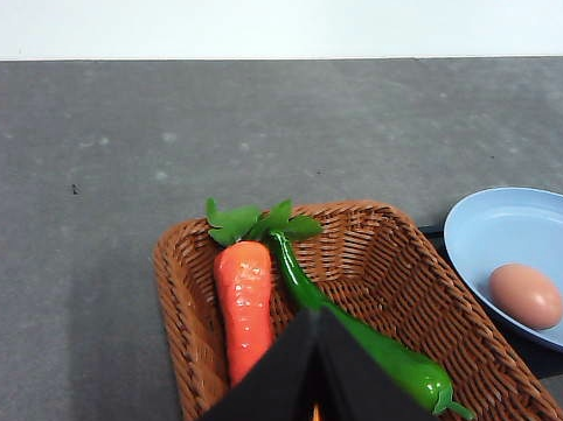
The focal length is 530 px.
Pixel (x=97, y=126) and the basket at (x=377, y=265): which of them is farther from the lens?
A) the basket at (x=377, y=265)
B) pixel (x=97, y=126)
B)
What's the depth of pixel (x=241, y=324) in this frame?
A) 87 millimeters
B) 652 millimeters
C) 334 millimeters
D) 171 millimeters
C)
Is pixel (x=146, y=295) nearer than 690 millimeters to the camera or not?
A) Yes
B) No
A)
Guess how far pixel (x=402, y=308) is from the lens.
A) 847 millimeters
B) 267 millimeters
C) 576 millimeters
D) 392 millimeters
D)
Which is more close to camera, pixel (x=34, y=317) or pixel (x=265, y=4)?
A) pixel (x=265, y=4)
B) pixel (x=34, y=317)
B)
How far is pixel (x=463, y=153) from me, looking through this camera?
A) 629 millimeters
B) 983 millimeters
A)
Length of the straight line joining the basket at (x=377, y=265) and pixel (x=265, y=4)?
A) 301 millimeters
B) 467 millimeters
B)
Distance of pixel (x=146, y=295) relative to pixel (x=34, y=317)?
A) 18 millimeters
B) 74 millimeters
C) 9 millimeters
D) 37 millimeters
B)
